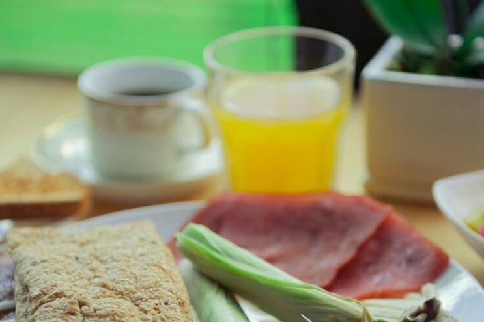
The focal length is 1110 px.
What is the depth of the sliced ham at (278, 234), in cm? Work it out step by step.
Edges: (191, 220), (389, 209)
True span ~ 11.0 cm
Span in pixels = sqrt((389 - 191)**2 + (220 - 209)**2) = 198 px
Distance from the camera = focal length * true span / span in pixels = 1110 * 11.0 / 198 = 61.7 cm
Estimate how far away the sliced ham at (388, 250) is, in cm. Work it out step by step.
Edges: (401, 216), (336, 293)
True span ~ 5.3 cm
Span in pixels = sqrt((401 - 336)**2 + (293 - 216)**2) = 101 px
Distance from the camera = focal length * true span / span in pixels = 1110 * 5.3 / 101 = 58.2 cm
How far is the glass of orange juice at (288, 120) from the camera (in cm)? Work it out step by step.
Edges: (279, 26), (279, 193)
True span ~ 9.9 cm
Span in pixels = 193 - 26 = 167 px
Distance from the camera = focal length * true span / span in pixels = 1110 * 9.9 / 167 = 65.8 cm
